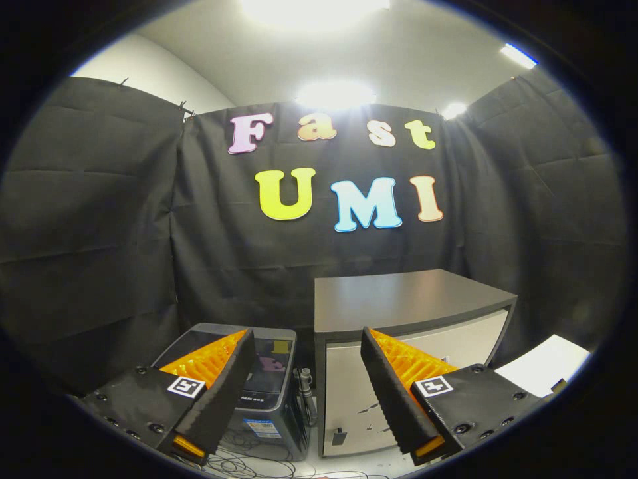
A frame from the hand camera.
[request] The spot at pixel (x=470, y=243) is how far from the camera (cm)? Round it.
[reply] 97
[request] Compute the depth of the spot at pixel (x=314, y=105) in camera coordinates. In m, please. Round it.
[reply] 1.17
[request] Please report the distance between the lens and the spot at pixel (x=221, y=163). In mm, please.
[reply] 1087
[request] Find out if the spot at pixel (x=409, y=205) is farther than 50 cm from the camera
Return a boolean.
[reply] true
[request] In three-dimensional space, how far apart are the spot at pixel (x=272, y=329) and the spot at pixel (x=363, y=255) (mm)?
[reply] 659
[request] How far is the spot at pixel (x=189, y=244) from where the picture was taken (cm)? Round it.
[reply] 99
